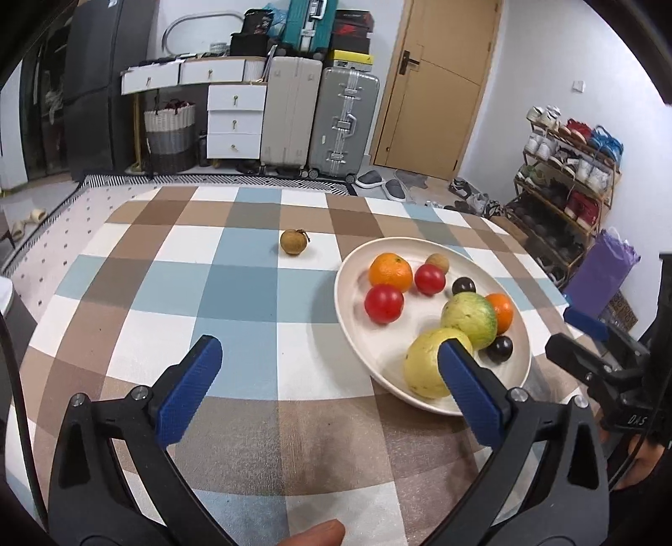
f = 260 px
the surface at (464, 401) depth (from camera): 3 inches
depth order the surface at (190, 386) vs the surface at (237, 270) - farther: the surface at (237, 270)
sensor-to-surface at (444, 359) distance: 4 inches
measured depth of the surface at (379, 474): 5 inches
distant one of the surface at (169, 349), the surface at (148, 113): the surface at (148, 113)
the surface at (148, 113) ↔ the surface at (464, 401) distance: 70 inches
